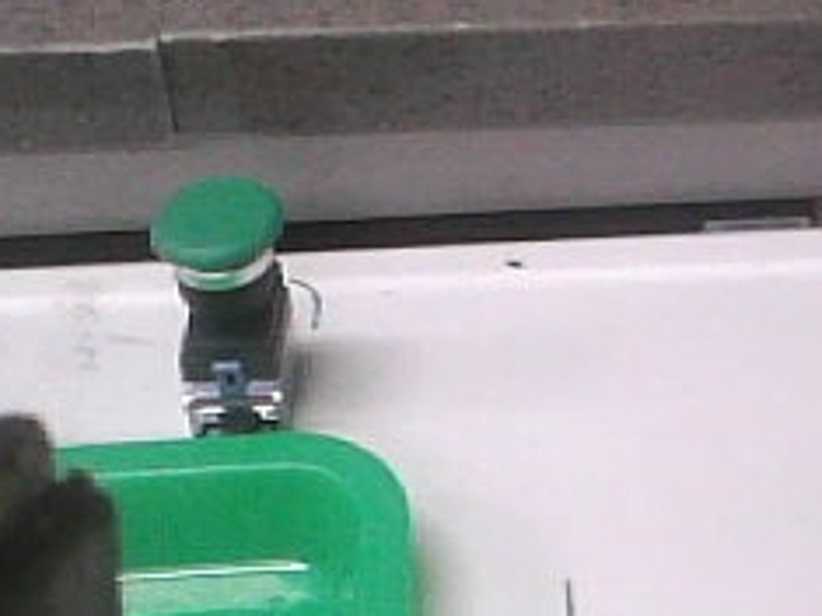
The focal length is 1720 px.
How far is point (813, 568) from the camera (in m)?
0.492
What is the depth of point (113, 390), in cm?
55.6
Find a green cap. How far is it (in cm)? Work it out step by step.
Position in the image: (218, 225)
Edge pixels: (152, 225), (281, 225)
Apparent size = 281 - 152 = 129 px
Physical size: about 3.8 cm
Depth = focal length * physical size / apparent size = 1720 * 3.8 / 129 = 50.7 cm
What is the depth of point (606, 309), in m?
0.584
